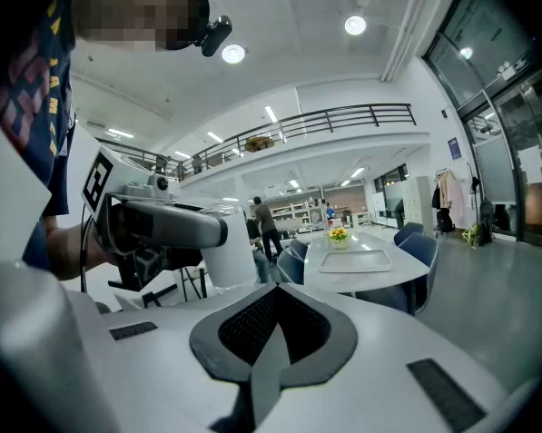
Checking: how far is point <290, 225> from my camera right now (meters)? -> 3.49
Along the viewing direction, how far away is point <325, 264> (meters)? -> 0.77
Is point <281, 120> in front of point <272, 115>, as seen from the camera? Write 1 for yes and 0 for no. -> 1
